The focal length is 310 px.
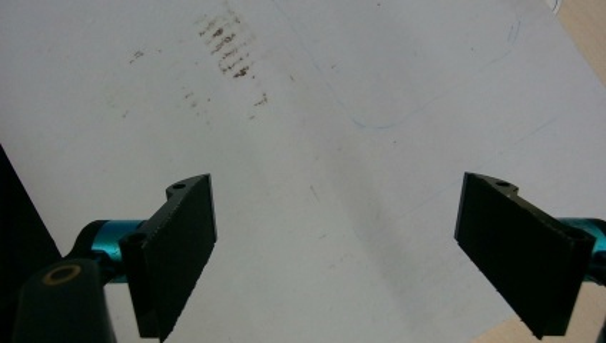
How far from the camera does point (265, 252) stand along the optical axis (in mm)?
284

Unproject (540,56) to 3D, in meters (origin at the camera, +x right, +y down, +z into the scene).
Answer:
(0.213, -0.103, 0.275)

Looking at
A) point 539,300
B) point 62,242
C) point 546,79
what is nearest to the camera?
point 539,300

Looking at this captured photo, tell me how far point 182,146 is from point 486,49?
293mm

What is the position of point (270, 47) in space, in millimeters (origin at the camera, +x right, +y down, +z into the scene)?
(-30, -115, 290)

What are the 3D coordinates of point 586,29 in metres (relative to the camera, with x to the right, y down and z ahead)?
(0.269, -0.134, 0.293)

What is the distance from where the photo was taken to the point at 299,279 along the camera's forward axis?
0.281m

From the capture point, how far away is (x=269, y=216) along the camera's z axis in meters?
0.284

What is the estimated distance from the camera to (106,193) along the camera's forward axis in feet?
0.966

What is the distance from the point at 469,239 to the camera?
0.101 meters

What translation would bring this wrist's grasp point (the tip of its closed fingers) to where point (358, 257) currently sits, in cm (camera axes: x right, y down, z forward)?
(4.1, 7.1, 16.6)

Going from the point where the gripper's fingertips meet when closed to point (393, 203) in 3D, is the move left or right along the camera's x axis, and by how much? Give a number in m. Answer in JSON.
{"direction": "right", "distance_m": 0.073}

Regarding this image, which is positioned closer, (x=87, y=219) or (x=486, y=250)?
(x=486, y=250)

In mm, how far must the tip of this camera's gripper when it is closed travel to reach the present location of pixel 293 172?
173

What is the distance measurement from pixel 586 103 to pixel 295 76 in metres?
0.259

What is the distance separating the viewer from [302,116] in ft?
0.938

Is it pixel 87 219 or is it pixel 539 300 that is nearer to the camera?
pixel 539 300

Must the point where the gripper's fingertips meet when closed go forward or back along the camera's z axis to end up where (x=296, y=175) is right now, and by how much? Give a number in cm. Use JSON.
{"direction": "forward", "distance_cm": 17.2}

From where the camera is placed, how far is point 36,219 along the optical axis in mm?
302

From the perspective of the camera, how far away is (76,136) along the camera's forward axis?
0.978ft

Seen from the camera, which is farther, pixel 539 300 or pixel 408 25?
pixel 408 25

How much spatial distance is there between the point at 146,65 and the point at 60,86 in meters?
0.089

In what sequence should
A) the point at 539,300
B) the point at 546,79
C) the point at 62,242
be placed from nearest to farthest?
1. the point at 539,300
2. the point at 546,79
3. the point at 62,242

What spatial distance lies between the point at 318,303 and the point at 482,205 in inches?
8.69

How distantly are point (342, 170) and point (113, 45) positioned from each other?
0.826 feet

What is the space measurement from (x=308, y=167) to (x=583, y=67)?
26.0 centimetres

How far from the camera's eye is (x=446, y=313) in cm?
27.3
